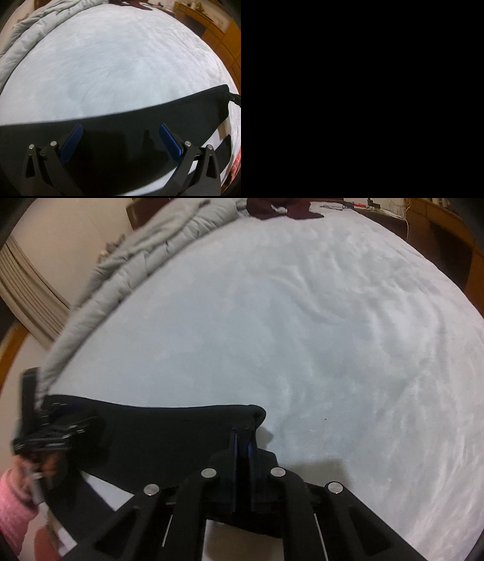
Which has the lower depth value, the surface at (172, 54) or the surface at (111, 119)? Answer: surface at (111, 119)
Which has the lower depth value, the surface at (170, 41) or the surface at (67, 74)? Answer: surface at (67, 74)
Which has the lower depth value, the surface at (113, 144) or the surface at (87, 74)? Answer: surface at (113, 144)
The white bed at (120, 67) is how far from the camera (cm)? Answer: 22.3
I want to know how far the surface at (45, 76) is from the camera. Give it in cm. Answer: 20.2
